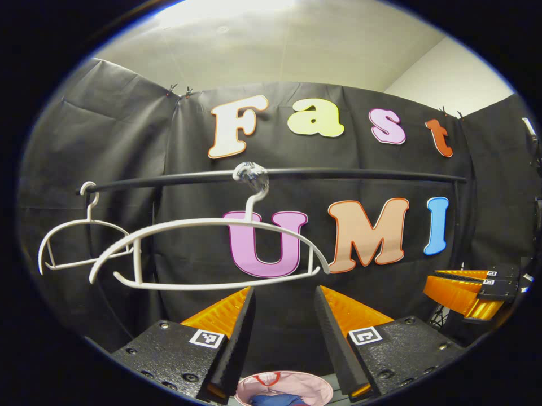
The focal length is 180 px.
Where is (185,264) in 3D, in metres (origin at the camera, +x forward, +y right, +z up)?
(0.571, -0.315, -0.249)

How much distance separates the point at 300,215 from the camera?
1.845ft

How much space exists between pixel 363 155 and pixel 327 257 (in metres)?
0.447

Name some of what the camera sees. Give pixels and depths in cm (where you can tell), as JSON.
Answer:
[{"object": "black rail", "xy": [351, 175], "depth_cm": 24.4}, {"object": "blue garment", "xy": [272, 400]}, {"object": "pink hamper", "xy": [311, 385]}]

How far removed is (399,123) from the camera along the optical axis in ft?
2.054

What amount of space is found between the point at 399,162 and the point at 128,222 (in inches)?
42.05

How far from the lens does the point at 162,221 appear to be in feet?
2.093

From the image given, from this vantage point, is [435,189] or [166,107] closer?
[435,189]

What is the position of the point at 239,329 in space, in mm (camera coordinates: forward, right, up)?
(76, -19, -80)

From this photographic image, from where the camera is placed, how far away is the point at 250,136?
0.663m

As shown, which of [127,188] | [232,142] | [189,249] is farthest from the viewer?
[232,142]

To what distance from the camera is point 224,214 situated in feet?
1.999

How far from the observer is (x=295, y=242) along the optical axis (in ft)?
1.800

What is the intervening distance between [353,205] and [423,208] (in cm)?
33.4

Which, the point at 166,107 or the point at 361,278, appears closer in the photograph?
the point at 361,278

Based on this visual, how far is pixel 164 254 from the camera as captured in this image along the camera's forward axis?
22.85 inches

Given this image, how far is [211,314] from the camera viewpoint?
0.089 m

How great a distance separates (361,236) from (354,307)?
47.4cm
